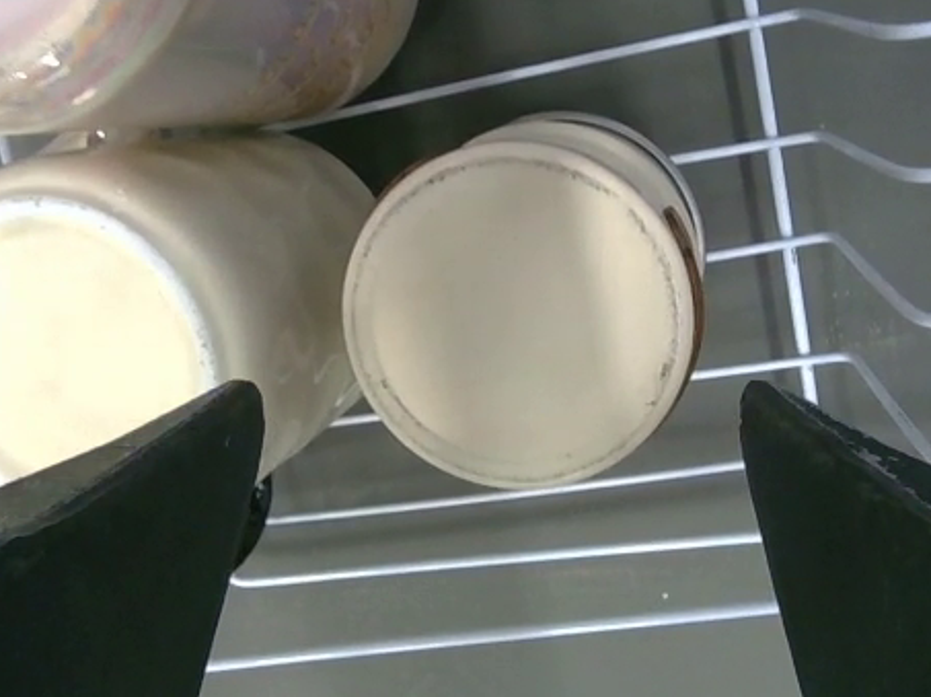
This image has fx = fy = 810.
tool tip to the pale mug located at [93, 286] along axis (cm): 1.7
left or right the pale mug located at [93, 286]: left
